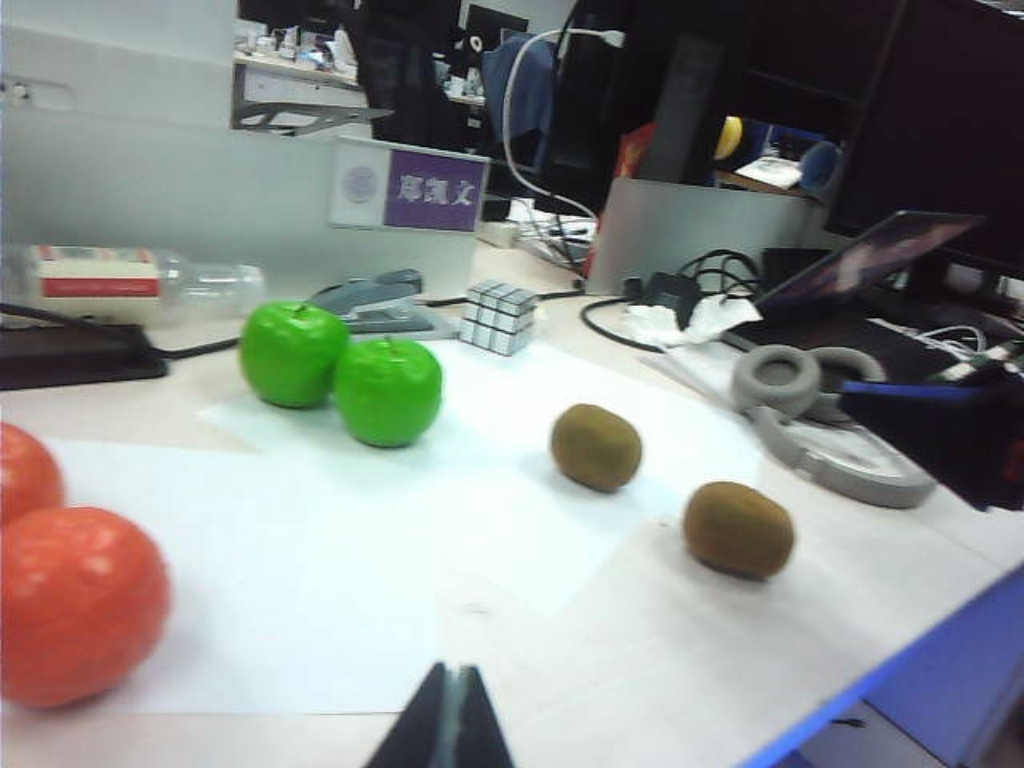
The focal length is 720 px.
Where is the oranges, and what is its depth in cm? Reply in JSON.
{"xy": [72, 602], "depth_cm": 26.5}
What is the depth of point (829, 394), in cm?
72.7
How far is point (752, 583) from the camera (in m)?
0.47
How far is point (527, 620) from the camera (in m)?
0.40
